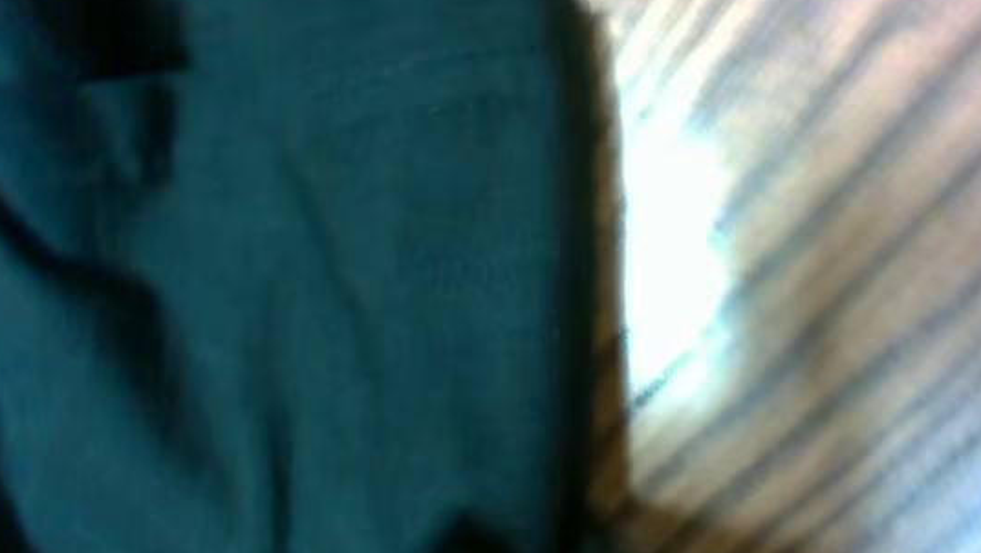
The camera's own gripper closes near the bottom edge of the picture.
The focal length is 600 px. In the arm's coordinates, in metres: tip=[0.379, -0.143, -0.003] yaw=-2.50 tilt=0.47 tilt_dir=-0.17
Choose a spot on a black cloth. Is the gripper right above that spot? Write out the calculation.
Black cloth: pixel (268, 169)
Going straight down, the gripper lands at: (524, 532)
Offset right in the picture ≈ -0.049 m
Offset up in the picture ≈ 0.059 m
Picture right, in the arm's axes = (cos(yaw), sin(yaw)) = (cos(-2.50), sin(-2.50)) = (-0.801, -0.598)
Picture up, in the arm's axes = (-sin(yaw), cos(yaw)) = (0.598, -0.801)
Move = offset right × picture right + offset up × picture up = -0.049 × (-0.801, -0.598) + 0.059 × (0.598, -0.801) = (0.075, -0.018) m
New position = tip + move = (0.379, -0.143) + (0.075, -0.018) = (0.454, -0.161) m
Length of the move = √(0.075² + (-0.018)²) = 0.077 m
Lined up (within 0.02 m)? 0.077 ≥ 0.02, so no
